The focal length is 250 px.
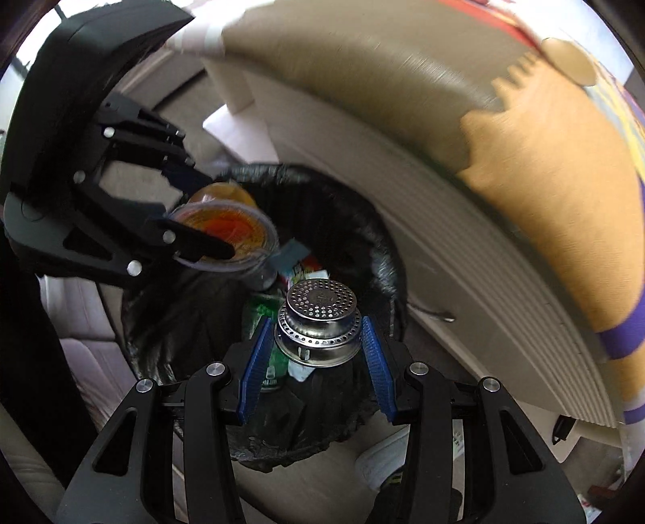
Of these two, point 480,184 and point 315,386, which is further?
point 315,386

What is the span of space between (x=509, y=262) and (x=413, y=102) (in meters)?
0.116

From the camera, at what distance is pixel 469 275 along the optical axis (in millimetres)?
178

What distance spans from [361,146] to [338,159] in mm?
43

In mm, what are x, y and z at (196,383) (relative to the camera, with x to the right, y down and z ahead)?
(-40, 38, 65)

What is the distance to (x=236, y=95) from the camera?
470mm

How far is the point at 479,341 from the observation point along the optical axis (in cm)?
24.6

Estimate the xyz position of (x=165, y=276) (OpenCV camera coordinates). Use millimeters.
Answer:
(-145, 12, 196)

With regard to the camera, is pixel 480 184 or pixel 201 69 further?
pixel 201 69

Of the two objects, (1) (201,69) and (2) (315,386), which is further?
(1) (201,69)

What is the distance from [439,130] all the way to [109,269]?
0.136 meters

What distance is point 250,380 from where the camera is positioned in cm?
7.6

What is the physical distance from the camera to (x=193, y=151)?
62.4 centimetres

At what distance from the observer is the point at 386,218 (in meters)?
0.221

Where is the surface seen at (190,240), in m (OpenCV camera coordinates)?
(-0.069, -0.012, 0.118)

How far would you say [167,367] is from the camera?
6.95 inches

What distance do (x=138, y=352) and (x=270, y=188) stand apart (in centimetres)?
18.3

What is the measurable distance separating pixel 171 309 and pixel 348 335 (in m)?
0.188

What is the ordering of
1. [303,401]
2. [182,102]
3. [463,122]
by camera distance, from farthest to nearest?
[182,102]
[303,401]
[463,122]

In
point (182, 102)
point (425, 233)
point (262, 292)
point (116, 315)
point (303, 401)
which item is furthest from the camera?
point (182, 102)

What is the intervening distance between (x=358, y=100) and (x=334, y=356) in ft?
0.364

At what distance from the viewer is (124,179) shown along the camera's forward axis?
64.7 cm

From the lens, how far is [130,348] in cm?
15.7
